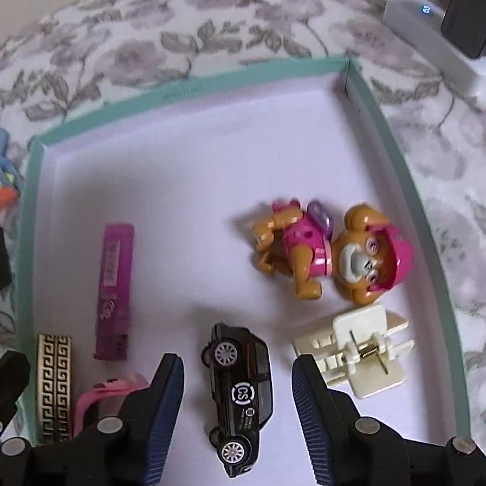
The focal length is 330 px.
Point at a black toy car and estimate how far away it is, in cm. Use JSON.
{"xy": [235, 356], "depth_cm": 14.2}
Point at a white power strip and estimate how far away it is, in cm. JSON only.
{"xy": [413, 16], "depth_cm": 19.1}
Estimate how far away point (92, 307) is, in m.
0.191
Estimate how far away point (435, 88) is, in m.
0.201
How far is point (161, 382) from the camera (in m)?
0.098
